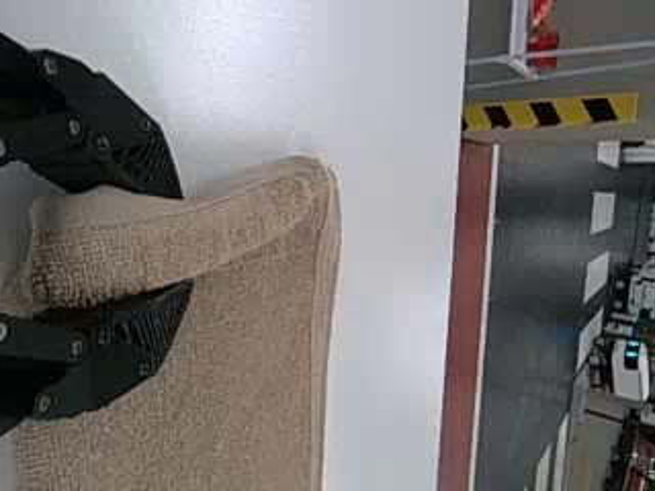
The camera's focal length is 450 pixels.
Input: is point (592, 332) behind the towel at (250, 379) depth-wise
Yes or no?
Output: Yes.
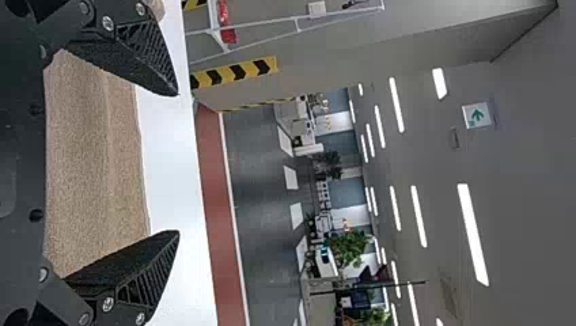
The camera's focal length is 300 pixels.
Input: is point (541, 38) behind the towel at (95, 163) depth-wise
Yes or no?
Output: Yes.
